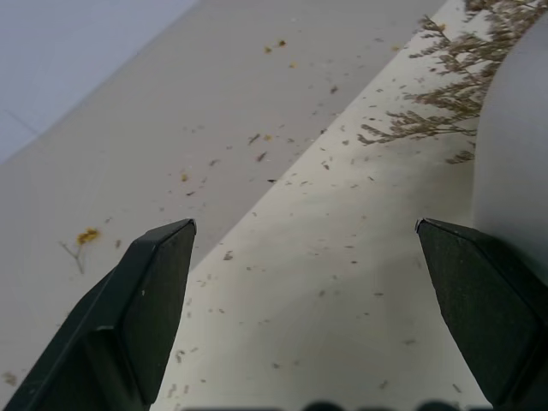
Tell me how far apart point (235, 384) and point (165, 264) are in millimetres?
101

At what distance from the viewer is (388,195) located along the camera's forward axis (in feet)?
0.592

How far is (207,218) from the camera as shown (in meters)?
0.222

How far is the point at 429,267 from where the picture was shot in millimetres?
95

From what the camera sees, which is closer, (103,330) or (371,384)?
(103,330)

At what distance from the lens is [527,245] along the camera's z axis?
0.077 metres

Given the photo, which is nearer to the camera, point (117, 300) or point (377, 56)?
point (117, 300)

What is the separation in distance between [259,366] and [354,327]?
47 mm

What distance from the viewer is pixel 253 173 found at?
23.1 centimetres

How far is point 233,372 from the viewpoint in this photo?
15.7 cm

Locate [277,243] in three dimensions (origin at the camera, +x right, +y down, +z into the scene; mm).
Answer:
(2, 20, 190)

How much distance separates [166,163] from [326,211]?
0.151 meters

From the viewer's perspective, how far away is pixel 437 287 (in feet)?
0.295

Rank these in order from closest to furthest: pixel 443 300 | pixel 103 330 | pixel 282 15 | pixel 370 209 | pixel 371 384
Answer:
pixel 103 330
pixel 443 300
pixel 371 384
pixel 370 209
pixel 282 15

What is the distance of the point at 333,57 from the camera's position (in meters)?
0.275

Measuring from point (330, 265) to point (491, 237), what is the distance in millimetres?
99

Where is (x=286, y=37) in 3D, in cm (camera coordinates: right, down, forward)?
(1.1, -16.7, 32.5)

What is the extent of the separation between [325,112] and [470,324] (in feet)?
0.622

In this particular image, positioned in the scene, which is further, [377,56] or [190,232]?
[377,56]

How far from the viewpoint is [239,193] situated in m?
0.225

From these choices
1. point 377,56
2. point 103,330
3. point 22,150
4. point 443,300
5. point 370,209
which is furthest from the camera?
point 22,150

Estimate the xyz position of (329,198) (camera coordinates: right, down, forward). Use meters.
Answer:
(0.031, -0.006, 0.194)

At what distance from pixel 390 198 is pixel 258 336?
0.098 meters
